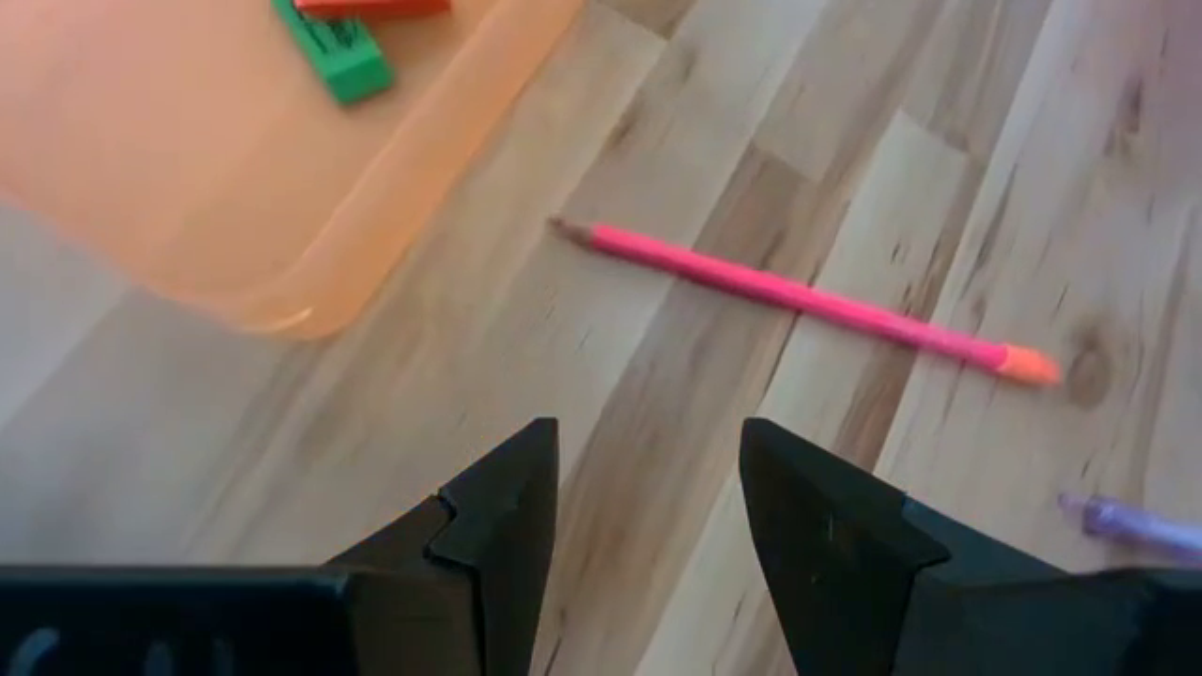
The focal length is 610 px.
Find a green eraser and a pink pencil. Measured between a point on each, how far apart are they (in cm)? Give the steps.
Green eraser: pixel (339, 55), depth ≈ 18.9 cm
Pink pencil: pixel (799, 297), depth ≈ 20.4 cm
Offset in the image plane ≈ 16.6 cm
Depth offset = 20.4 - 18.9 = 1.5 cm
Straight-line distance = √(offset in the image plane² + depth offset²) = √(16.6² + 1.5²) = 16.7 cm
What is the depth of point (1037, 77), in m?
0.26
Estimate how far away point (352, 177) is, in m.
0.19
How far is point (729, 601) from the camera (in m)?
0.18
